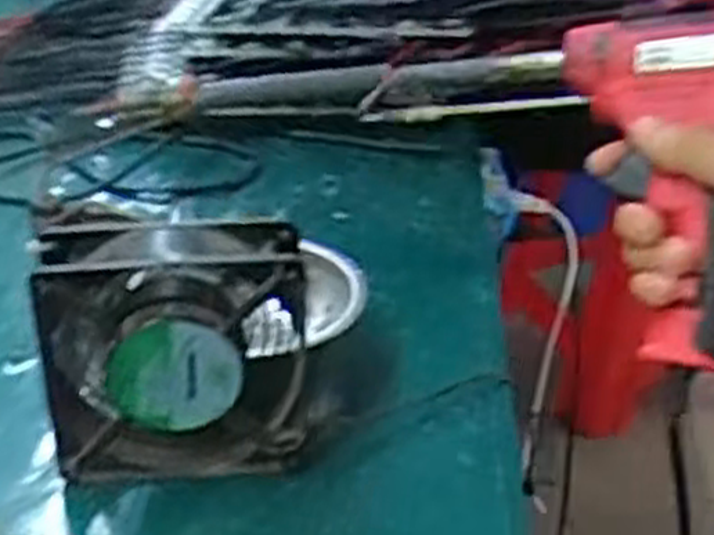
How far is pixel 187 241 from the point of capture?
48.4 centimetres

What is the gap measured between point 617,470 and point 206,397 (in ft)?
4.21

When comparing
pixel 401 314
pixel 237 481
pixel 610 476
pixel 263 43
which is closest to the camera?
pixel 237 481

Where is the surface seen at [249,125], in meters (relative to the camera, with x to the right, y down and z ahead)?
(-0.079, -0.105, 0.797)

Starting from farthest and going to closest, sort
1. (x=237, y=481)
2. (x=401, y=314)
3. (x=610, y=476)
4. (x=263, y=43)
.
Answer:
(x=610, y=476) → (x=263, y=43) → (x=401, y=314) → (x=237, y=481)

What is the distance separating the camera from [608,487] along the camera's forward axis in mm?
1673

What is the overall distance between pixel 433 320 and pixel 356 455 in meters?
0.13

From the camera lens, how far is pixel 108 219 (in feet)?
2.39

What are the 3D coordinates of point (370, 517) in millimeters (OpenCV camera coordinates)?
(6, 116, 504)

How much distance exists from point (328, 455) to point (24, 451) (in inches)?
5.96

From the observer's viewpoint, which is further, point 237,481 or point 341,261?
point 341,261

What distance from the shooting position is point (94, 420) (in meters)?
0.52

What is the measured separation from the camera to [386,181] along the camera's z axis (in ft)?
2.60

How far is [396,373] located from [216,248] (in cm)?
14.9

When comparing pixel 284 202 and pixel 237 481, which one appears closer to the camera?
pixel 237 481

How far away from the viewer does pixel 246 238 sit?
1.615 ft

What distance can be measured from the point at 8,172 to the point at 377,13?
30.0cm

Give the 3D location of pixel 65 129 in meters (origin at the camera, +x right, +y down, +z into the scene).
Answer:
(-0.218, -0.103, 0.798)

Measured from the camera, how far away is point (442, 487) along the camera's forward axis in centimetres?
53.1

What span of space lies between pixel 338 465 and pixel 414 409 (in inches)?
2.32

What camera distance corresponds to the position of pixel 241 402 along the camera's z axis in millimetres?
504

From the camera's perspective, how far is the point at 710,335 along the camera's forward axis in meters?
0.46

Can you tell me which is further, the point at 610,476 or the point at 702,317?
the point at 610,476
